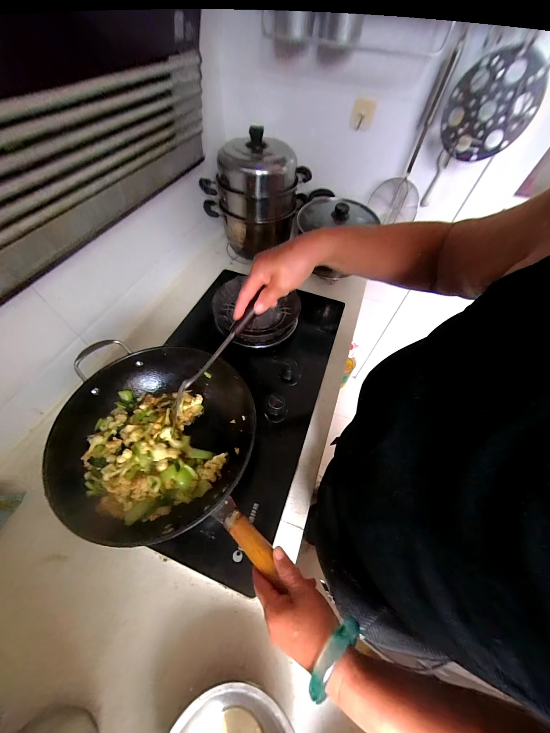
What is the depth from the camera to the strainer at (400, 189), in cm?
69.7
